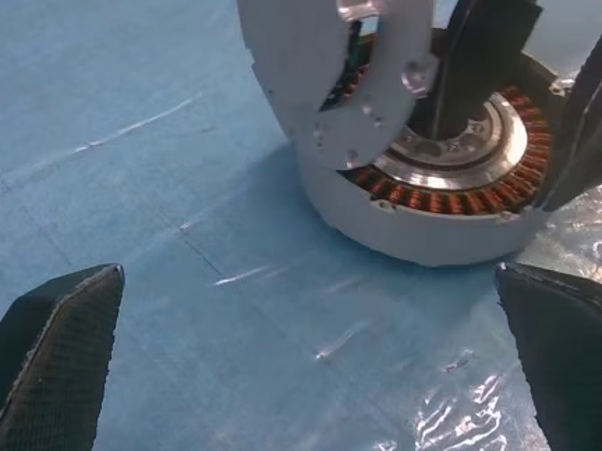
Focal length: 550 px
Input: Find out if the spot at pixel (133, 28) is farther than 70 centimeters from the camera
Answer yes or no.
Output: No.
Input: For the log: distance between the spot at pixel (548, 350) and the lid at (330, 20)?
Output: Close to 9.0 centimeters.
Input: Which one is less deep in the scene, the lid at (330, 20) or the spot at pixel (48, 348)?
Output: the spot at pixel (48, 348)
